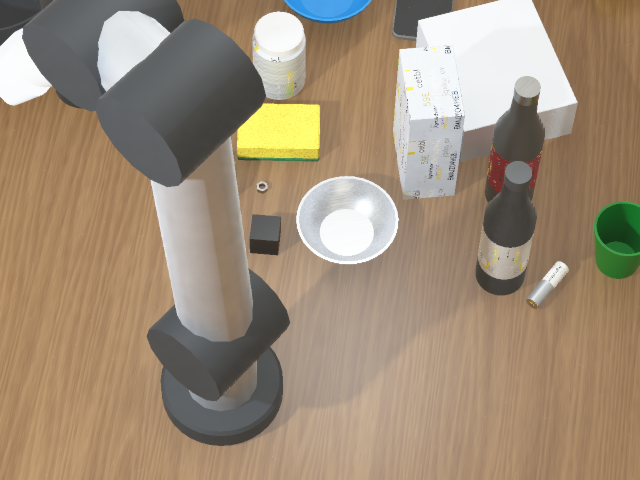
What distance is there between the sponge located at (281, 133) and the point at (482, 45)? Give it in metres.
0.27

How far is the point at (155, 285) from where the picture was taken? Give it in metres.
2.46

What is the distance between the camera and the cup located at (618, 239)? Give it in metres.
2.49

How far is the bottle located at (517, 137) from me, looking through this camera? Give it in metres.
2.38

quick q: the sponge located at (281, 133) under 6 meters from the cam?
yes

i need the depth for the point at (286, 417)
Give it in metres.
2.37

